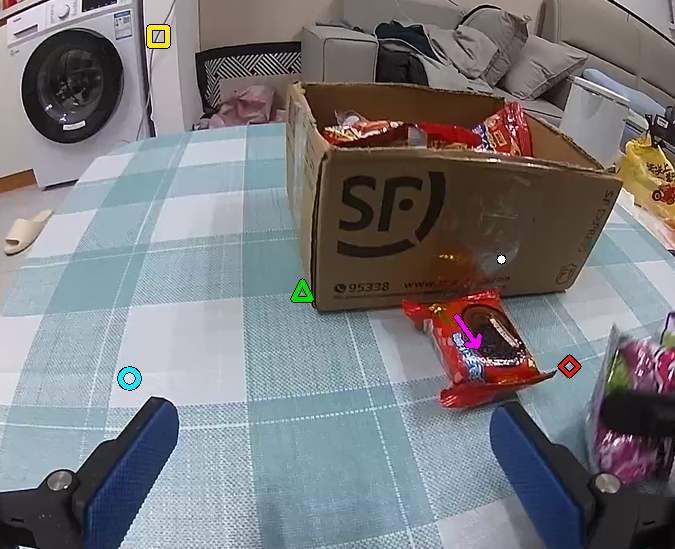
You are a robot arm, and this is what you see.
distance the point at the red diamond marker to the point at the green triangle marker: 21.9 cm.
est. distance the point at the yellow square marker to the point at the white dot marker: 172.6 cm.
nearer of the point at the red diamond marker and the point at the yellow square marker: The point at the red diamond marker.
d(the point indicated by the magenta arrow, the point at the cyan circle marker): 22.3 cm.
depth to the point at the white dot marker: 25.9 cm.
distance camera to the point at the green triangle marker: 28.9 cm.
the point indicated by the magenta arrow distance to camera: 21.1 cm.
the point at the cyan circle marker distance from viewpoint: 21.2 cm.
